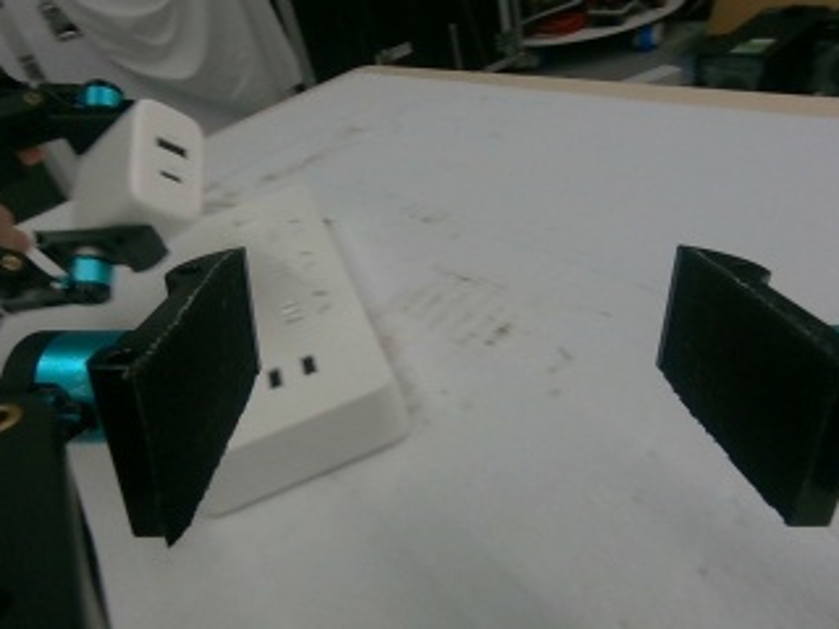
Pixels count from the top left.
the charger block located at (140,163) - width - 4.9 centimeters
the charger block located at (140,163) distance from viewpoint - 20.1 centimeters
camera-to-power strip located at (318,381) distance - 21.5 centimeters
